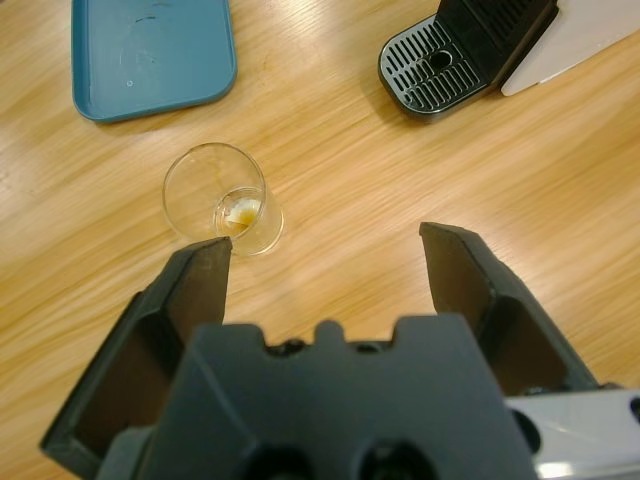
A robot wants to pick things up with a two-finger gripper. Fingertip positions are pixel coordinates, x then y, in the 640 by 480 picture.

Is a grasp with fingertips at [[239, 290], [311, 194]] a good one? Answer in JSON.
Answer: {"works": false, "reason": "slips"}

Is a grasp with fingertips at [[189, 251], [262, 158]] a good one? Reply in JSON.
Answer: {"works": true}

